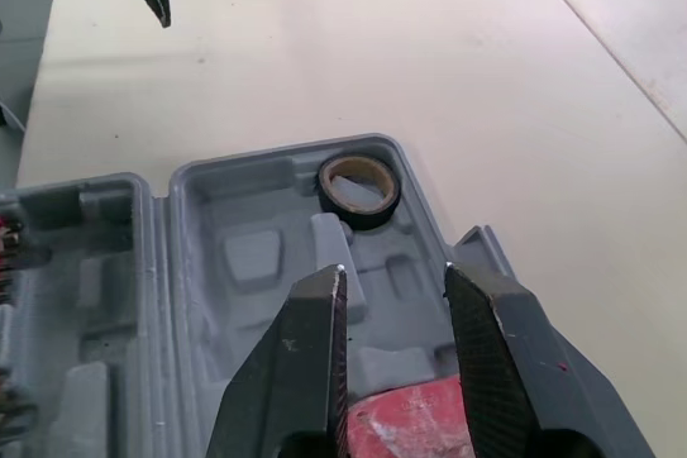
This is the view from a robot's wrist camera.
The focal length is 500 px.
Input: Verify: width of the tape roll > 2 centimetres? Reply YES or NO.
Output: YES
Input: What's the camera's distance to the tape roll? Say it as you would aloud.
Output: twenty-six centimetres
